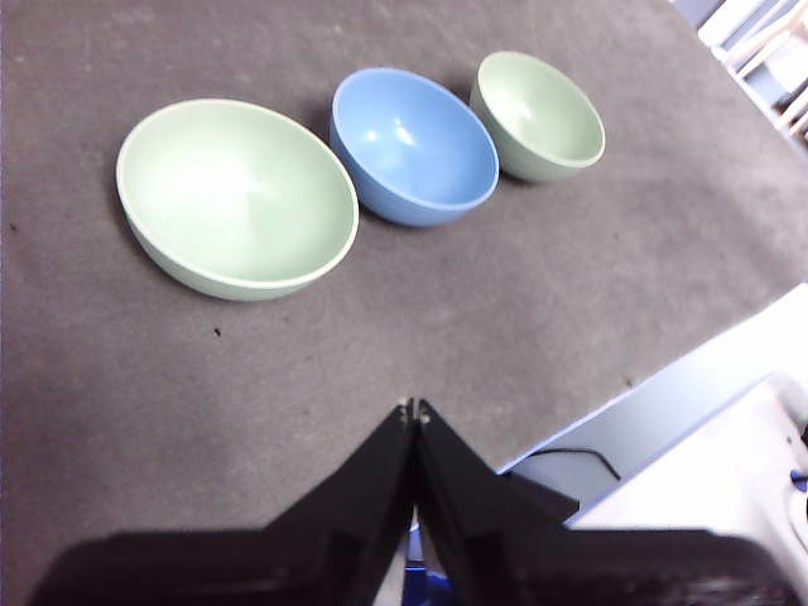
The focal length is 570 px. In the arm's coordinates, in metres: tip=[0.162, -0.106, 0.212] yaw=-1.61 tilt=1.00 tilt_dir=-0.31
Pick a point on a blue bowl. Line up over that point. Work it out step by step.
Blue bowl: at (413, 148)
Going straight down, the gripper lands at: (250, 582)
Error right in the picture ~ 0.083 m
Error up in the picture ~ 0.342 m
Picture right, in the arm's axes = (cos(yaw), sin(yaw)) = (cos(-1.61), sin(-1.61)) = (-0.039, -0.999)
Picture up, in the arm's axes = (-sin(yaw), cos(yaw)) = (0.999, -0.039)
Move = error right * picture right + error up * picture up = 0.083 * (-0.039, -0.999) + 0.342 * (0.999, -0.039) = (0.338, -0.096) m
New position = tip + move = (0.162, -0.106) + (0.338, -0.096) = (0.500, -0.202) m
Distance to move = sqrt(0.338**2 + (-0.096)**2) = 0.351 m
Lined up already (within 0.02 m)? 0.351 >= 0.02, so no
